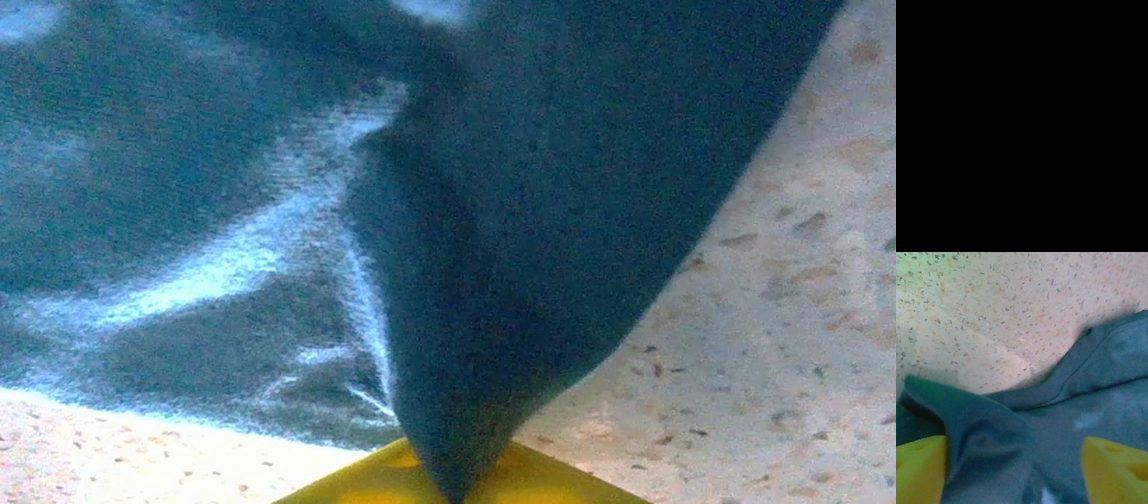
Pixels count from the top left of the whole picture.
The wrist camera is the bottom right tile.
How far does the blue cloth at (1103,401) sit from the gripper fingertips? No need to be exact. About 16 cm straight-line.
